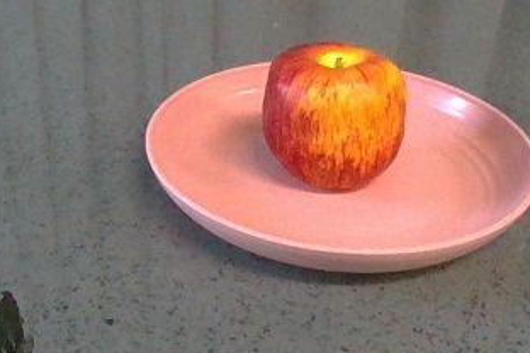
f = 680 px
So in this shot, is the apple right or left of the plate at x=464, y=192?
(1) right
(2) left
2
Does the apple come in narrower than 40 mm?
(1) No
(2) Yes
1
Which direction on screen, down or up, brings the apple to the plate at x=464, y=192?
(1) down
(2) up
1
